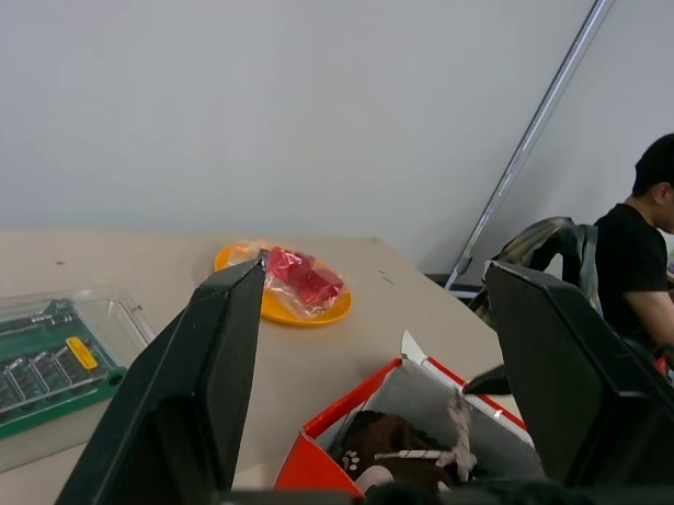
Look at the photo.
- the spot at pixel (244, 369) z-depth: 8.0 centimeters.
- viewer distance to the spot at pixel (163, 351): 6.6 centimeters.
- the spot at pixel (249, 310) vs the spot at pixel (420, 368) nearer: The spot at pixel (249, 310).
